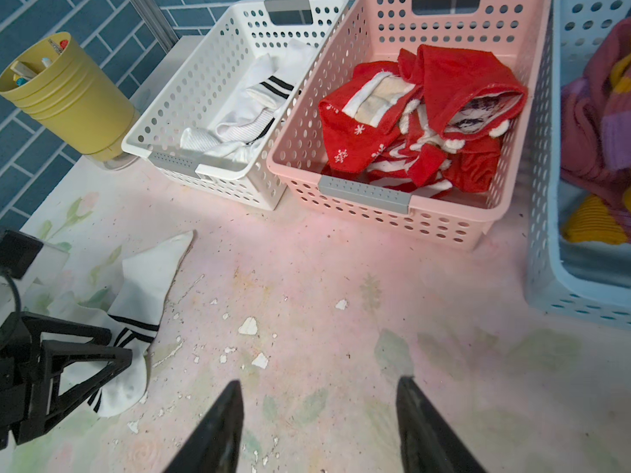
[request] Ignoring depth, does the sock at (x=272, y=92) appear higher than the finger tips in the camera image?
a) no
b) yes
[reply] b
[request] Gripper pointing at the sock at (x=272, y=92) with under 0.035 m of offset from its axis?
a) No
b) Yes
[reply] a
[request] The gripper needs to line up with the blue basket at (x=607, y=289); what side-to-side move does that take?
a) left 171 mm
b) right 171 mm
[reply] b
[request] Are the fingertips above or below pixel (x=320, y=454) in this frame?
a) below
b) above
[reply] b
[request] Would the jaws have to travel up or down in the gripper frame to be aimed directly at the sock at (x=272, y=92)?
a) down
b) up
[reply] b
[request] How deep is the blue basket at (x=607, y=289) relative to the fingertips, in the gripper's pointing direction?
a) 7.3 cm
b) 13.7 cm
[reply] a
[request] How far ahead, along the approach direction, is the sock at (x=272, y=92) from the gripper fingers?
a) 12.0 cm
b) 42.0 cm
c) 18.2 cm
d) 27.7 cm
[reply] b
